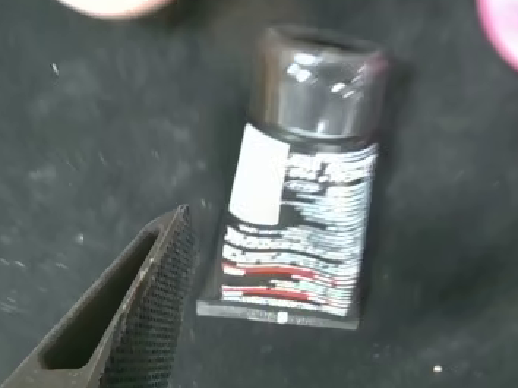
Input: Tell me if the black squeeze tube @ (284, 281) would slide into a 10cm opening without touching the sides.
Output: Yep.
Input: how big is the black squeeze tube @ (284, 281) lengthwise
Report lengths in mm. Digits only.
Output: 129
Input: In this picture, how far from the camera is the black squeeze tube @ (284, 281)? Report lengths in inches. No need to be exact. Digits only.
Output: 8
